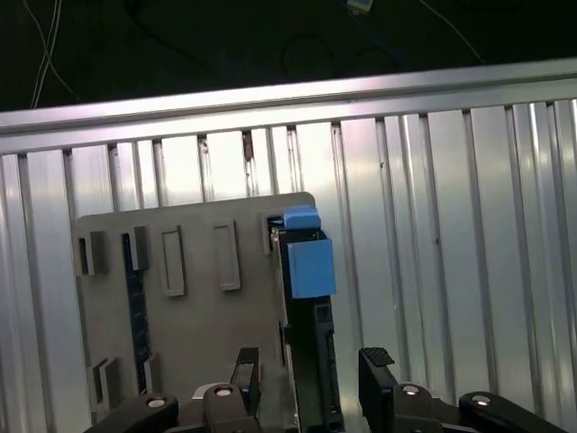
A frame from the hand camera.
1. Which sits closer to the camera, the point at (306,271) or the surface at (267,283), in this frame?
the point at (306,271)
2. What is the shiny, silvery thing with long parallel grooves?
It's a ribbed metal work surface.
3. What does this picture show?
It shows my black gripper over a grey slotted plate holding a dark part with blue pieces, on a grooved metal table.
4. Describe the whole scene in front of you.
A grey plate with raised rectangular slots lies on a ribbed, silvery metal surface, and a dark, narrow part with bright blue pieces at one end stands in one of the slots. My two black gripper fingers reach in from the bottom of the view. Beyond the metal surface's edge it is dark, with a few thin cables visible.
